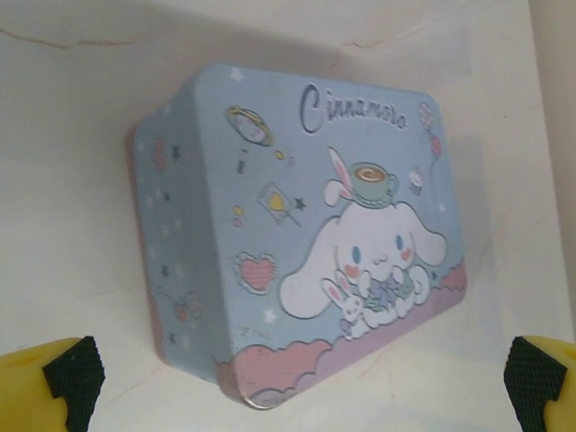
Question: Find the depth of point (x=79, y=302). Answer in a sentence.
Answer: The z-distance from the camera to point (x=79, y=302) is 18.1 centimetres.

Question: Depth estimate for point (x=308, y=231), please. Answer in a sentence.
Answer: From where the picture was taken, point (x=308, y=231) is about 17.2 centimetres away.

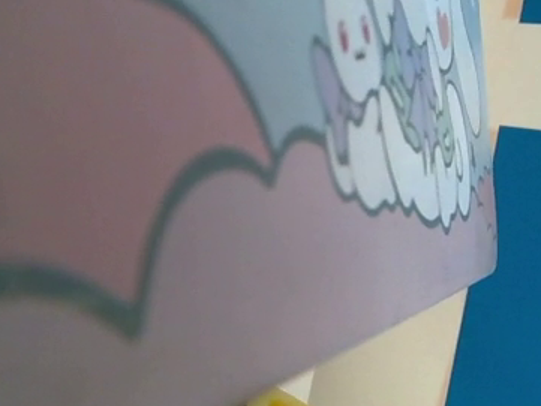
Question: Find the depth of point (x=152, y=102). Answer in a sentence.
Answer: The z-distance from the camera to point (x=152, y=102) is 6.6 centimetres.

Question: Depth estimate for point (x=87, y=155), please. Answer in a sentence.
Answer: From where the picture was taken, point (x=87, y=155) is about 5.7 centimetres away.

